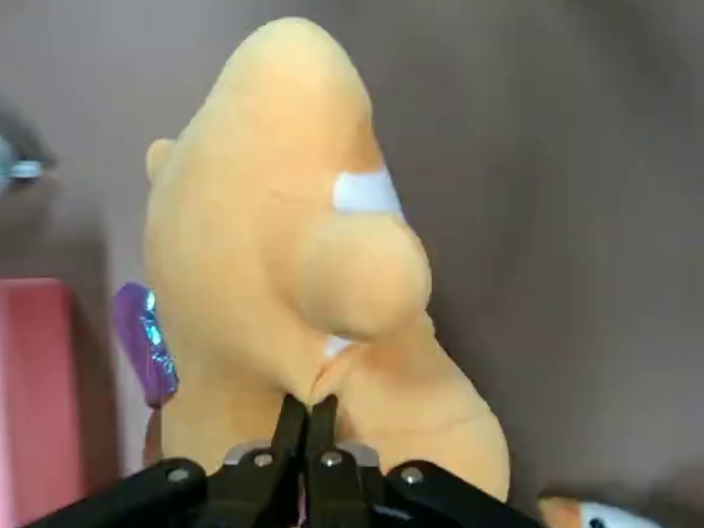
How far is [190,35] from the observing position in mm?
396

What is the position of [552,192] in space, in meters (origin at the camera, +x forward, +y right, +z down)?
(0.411, 0.168, -0.060)

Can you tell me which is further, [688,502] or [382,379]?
[688,502]

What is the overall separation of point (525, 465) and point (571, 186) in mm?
242

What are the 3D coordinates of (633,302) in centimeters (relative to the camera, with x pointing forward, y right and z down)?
(41.7, 23.8, 3.3)

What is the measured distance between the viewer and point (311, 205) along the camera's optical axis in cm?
13.4

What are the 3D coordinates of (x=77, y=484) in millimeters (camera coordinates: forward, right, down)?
(391, -226, 182)

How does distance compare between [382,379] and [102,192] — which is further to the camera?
[102,192]

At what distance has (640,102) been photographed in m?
0.409

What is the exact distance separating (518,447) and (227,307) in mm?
366

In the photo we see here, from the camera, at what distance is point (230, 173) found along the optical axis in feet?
0.448

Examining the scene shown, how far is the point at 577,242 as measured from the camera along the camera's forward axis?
0.413 metres

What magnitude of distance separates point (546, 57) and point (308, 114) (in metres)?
0.347

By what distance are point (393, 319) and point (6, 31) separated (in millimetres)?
449

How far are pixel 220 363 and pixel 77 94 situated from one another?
0.360 m

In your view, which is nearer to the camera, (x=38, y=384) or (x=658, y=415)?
(x=38, y=384)

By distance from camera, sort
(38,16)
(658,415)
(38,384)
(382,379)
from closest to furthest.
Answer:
(382,379) → (38,384) → (38,16) → (658,415)

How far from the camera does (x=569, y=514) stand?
0.404 meters

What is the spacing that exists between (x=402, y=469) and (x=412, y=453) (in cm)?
2.9

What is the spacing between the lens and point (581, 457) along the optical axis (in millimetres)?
422

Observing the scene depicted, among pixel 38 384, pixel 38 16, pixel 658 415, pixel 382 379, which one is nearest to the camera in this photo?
pixel 382 379

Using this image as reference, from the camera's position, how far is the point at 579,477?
0.422 metres

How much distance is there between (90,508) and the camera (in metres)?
0.090
